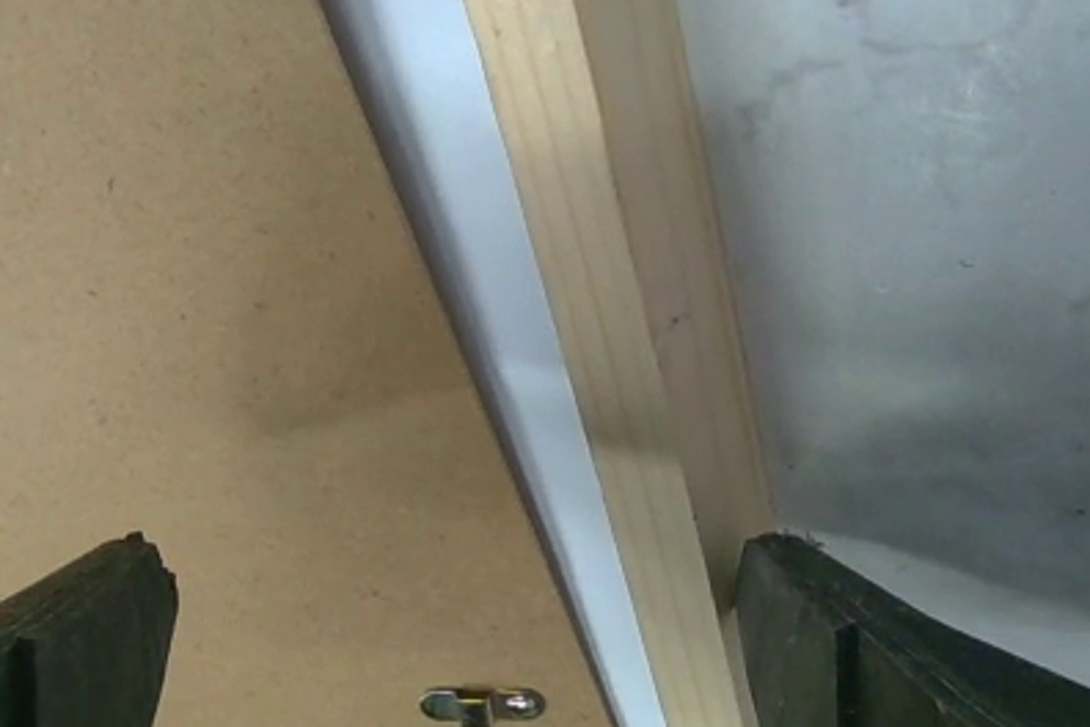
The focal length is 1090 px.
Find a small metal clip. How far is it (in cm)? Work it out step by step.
Position in the image: (474, 706)
Endpoints: (422, 707), (543, 707)
Span in pixels = 543 − 422 = 121 px
True span ≈ 2.3 cm
Distance = focal length × true span / span in pixels = 1090 × 2.3 / 121 = 20.7 cm
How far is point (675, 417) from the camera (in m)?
0.13
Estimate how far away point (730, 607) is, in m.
0.15
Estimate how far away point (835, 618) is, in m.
0.11
